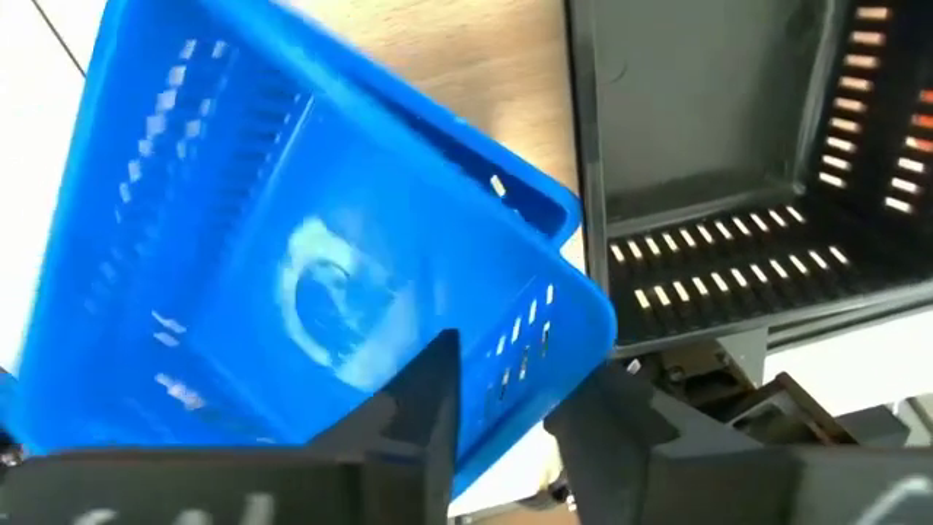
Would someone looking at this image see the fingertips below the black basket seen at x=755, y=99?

Yes.

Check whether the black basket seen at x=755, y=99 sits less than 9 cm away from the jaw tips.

No.

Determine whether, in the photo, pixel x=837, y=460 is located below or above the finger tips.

Below.

